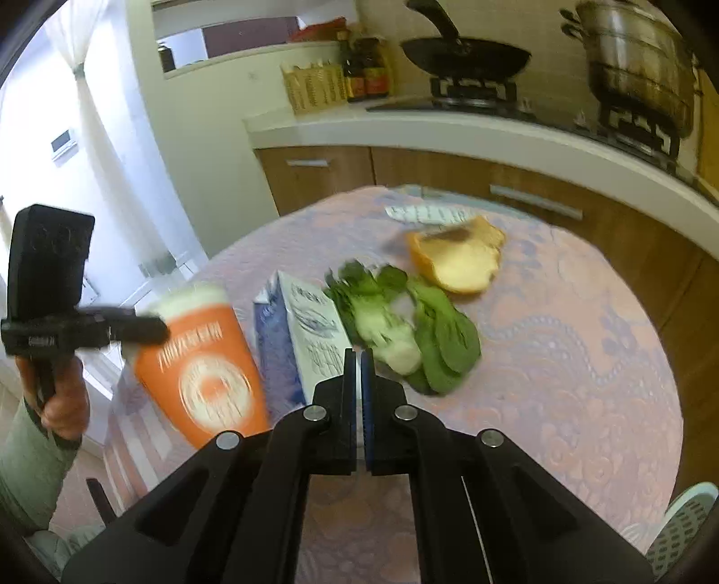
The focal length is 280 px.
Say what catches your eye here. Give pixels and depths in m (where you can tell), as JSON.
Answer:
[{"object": "steel pot", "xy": [638, 68]}, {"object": "orange peel", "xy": [459, 261], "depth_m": 0.239}, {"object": "pink patterned cloth", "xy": [562, 360], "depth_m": 0.164}, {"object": "bok choy", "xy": [418, 333]}, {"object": "printed wrapper", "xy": [423, 214], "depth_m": 0.243}, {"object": "white chair", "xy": [683, 526]}]

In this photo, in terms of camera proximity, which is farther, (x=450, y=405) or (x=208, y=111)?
(x=208, y=111)

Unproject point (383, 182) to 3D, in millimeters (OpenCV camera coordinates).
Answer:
(48, -204, 488)

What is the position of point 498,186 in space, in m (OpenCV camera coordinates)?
(0.202, -0.153, 0.343)

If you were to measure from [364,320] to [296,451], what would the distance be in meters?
0.138

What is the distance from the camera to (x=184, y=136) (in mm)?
489

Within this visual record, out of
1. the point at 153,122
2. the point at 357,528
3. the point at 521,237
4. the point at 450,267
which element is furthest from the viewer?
the point at 153,122

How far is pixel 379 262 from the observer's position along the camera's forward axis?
11.06 inches

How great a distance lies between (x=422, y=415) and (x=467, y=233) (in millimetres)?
208

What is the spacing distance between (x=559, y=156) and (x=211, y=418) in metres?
0.426

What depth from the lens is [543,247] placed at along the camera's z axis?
0.814 ft

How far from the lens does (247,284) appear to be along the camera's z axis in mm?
294

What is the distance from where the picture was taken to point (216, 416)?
0.434ft

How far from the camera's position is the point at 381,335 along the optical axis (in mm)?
177

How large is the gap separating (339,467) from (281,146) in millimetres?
681

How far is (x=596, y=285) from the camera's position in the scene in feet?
0.649

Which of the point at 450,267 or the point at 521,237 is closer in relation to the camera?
the point at 450,267

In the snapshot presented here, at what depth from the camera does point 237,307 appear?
0.271 meters
